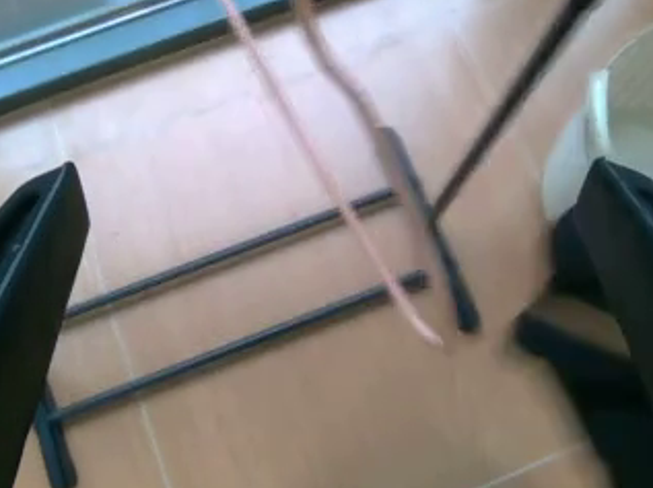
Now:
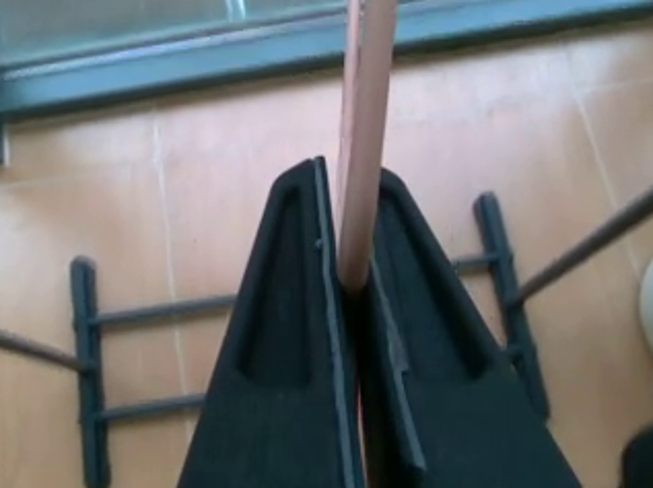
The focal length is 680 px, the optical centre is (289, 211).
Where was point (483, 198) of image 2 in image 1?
[381, 135]
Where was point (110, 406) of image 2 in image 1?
[61, 406]
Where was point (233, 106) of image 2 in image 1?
[126, 91]
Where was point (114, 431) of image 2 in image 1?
[71, 429]
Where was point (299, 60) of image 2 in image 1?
[182, 34]
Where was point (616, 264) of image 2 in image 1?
[515, 171]
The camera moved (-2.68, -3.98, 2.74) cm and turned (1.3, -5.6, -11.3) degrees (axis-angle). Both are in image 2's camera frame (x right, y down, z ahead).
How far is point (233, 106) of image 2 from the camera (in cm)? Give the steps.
Same point in image 1: (126, 91)
Lens distortion: small
Corrected for the turn = (126, 91) rotated by (-1.3, 5.6, 11.3) degrees = (219, 86)
Shift in y = 86 - 106 = -20 px
Pixels from centre = 86 - 211 = -125 px
Depth = (focal length × move down - pixels from centre × move ahead) / shift = (680 × (-3.98) - (-125) × 2.74) / (-20) = (-2706.4 - (-342.5)) / (-20) = -2363.9 / (-20) = 118.2 cm
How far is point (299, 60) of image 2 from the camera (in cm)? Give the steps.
Same point in image 1: (182, 34)
Lens distortion: small
Corrected for the turn = (182, 34) rotated by (-1.3, 5.6, 11.3) degrees = (284, 41)
Shift in y = 41 - 60 = -19 px
Pixels from centre = 41 - 211 = -170 px
Depth = (focal length × move down - pixels from centre × move ahead) / shift = (680 × (-3.98) - (-170) × 2.74) / (-19) = (-2706.4 - (-465.8)) / (-19) = -2240.6 / (-19) = 117.9 cm
